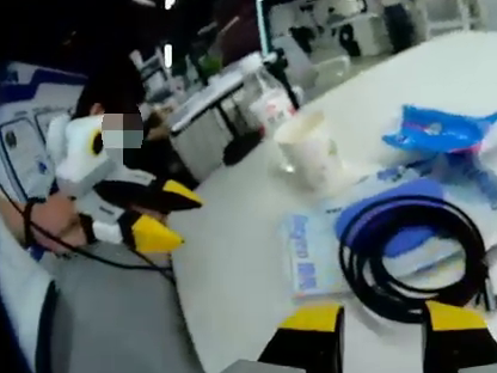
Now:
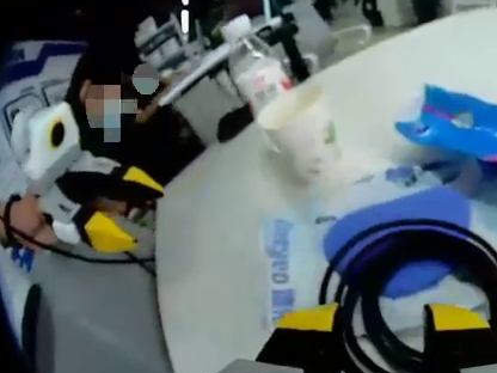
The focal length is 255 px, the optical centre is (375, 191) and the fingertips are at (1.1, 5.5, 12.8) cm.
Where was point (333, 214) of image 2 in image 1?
[339, 206]
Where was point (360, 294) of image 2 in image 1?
[367, 258]
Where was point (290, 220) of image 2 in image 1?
[305, 214]
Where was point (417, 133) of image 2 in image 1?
[399, 141]
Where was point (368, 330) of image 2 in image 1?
[377, 281]
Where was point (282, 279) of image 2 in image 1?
[304, 255]
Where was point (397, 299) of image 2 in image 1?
[396, 257]
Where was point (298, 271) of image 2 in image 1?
[314, 251]
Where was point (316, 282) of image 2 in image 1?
[331, 256]
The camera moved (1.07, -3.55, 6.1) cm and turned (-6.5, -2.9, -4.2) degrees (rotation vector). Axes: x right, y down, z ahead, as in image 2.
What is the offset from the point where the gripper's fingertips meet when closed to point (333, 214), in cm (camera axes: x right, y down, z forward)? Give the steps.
In image 1: (339, 206)
Lens distortion: small
Without the rotation = (339, 206) rotated by (6.5, 2.9, 4.2) degrees = (352, 175)
Shift in y = 175 − 214 = -39 px
Pixels from centre = 175 − 191 = -16 px
Depth = (focal length × move down − pixels from centre × move ahead) / shift = (255 × (-3.55) − (-16) × 6.1) / (-39) = (-905.25 − (-97.6)) / (-39) = -807.65 / (-39) = 20.7 cm
Right of the camera = (x − centre x) × depth / focal length = (333 − 375) × 20.7 / 255 = -3.4 cm
Down from the camera = (y − centre y) × depth / focal length = (214 − 191) × 20.7 / 255 = 1.9 cm
From the fingertips = (right, down, depth) − fingertips = (-3.4, 1.9, 20.7) − (1.1, 5.5, 12.8) = (-4.5, -3.6, 7.9) cm
If I closed now, would that point be between the fingertips? no
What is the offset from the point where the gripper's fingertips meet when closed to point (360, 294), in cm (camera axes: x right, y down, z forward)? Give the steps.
In image 1: (367, 258)
Lens distortion: too large to triangulate
Depth ≈ 14.6 cm
Right of the camera ≈ -0.9 cm
Down from the camera ≈ 6.3 cm
From the fingertips = (right, down, depth) − fingertips = (-0.9, 6.3, 14.6) − (1.1, 5.5, 12.8) = (-2.0, 0.8, 1.8) cm
If I closed now, would that point be between the fingertips? no
